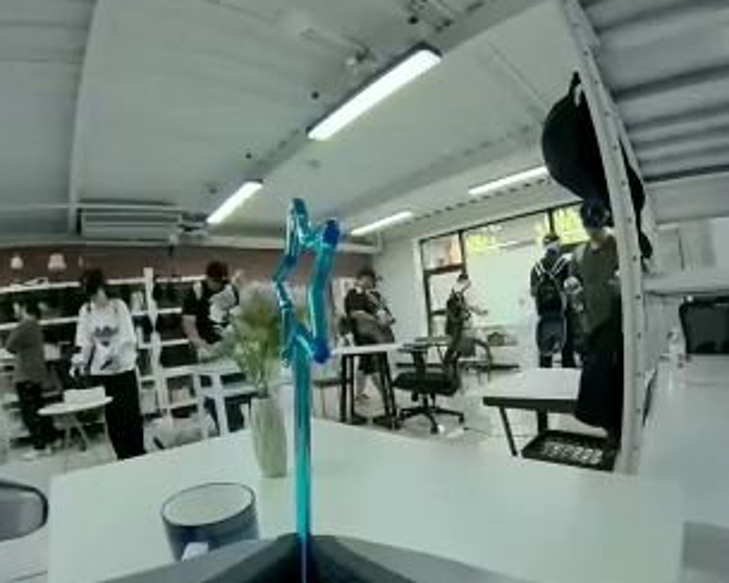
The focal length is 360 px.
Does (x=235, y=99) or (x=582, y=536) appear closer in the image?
(x=582, y=536)

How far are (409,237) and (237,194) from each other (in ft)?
9.467

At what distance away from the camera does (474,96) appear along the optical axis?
358.3 cm

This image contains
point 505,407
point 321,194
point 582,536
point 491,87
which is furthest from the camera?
point 321,194

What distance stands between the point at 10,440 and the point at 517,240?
750.2 cm

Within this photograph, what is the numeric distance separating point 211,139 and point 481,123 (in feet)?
9.853

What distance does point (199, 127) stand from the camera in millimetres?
3283

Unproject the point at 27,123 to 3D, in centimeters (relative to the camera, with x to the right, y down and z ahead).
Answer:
(-279.1, -162.0, 225.3)

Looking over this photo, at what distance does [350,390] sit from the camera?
3603 mm

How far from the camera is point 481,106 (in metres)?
3.761

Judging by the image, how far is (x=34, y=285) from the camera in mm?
3408

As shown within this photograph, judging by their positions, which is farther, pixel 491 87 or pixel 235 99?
pixel 491 87

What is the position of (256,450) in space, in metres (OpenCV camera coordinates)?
(-0.163, 0.245, 0.505)

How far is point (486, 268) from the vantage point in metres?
5.738

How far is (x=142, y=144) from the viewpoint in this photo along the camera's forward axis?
3.226m

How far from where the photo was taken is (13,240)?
11.267ft

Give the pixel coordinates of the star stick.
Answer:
[302, 459]

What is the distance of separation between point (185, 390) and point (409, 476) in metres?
5.054
